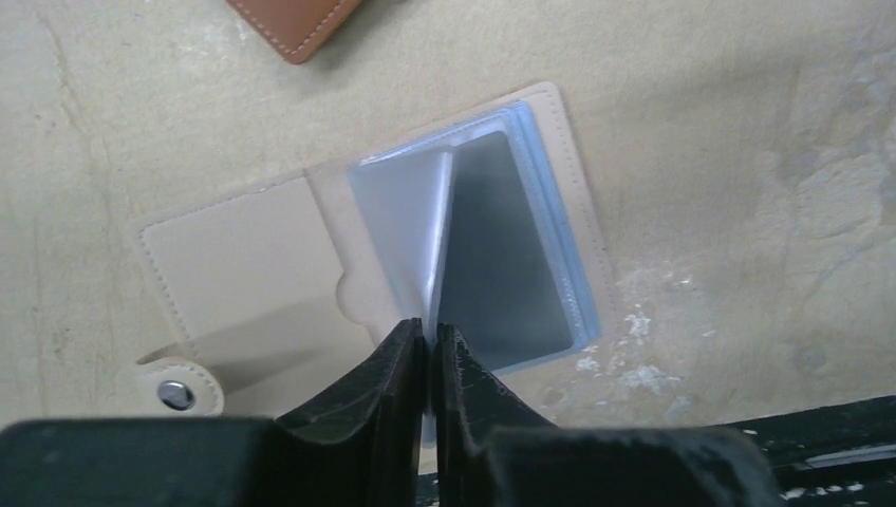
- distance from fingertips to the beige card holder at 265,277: 8.2 cm
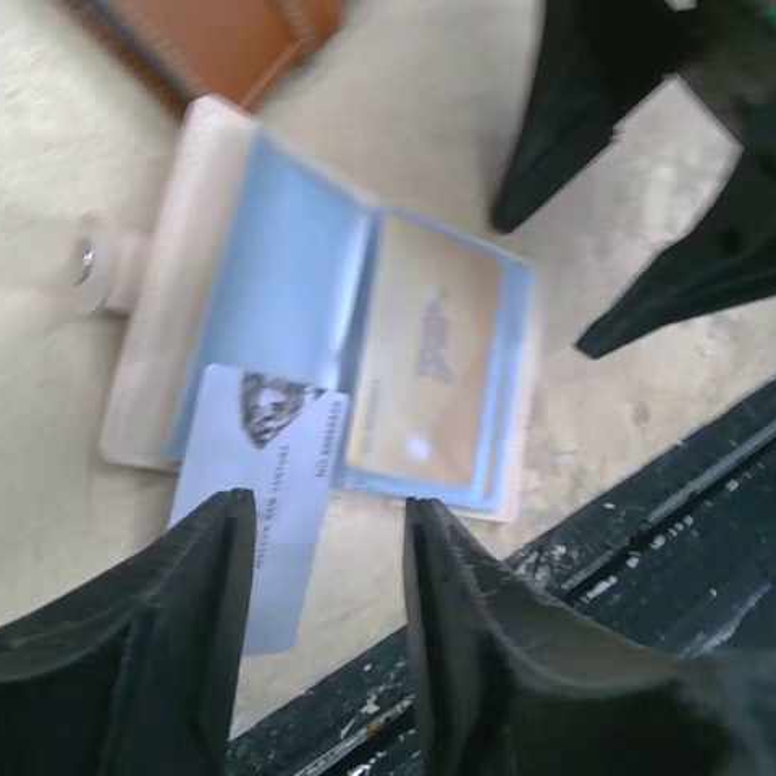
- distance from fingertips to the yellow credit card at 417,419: 9.4 cm
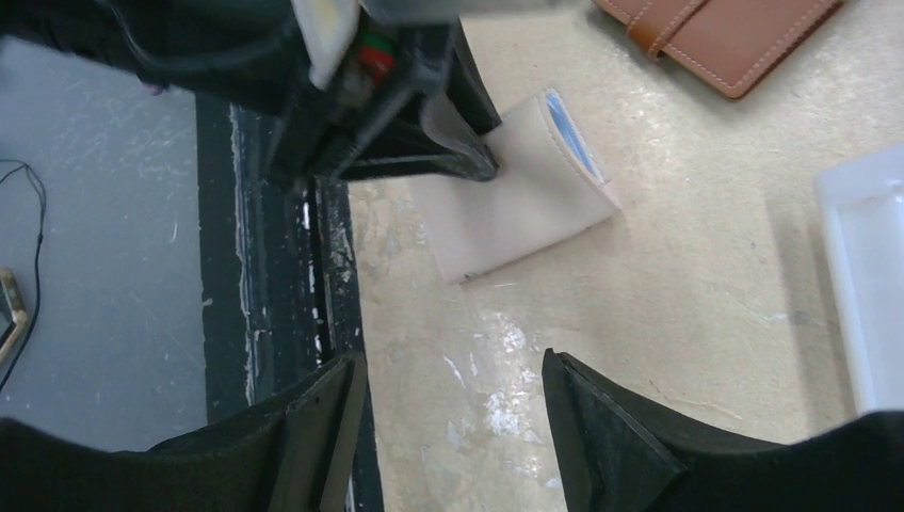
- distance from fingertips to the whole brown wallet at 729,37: 18.5 cm
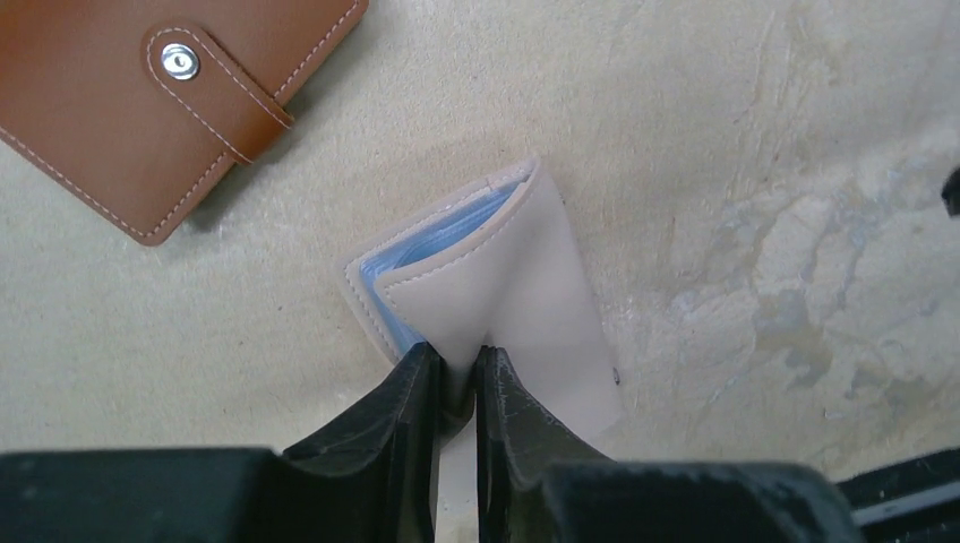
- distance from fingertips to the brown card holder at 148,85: 12.1 cm
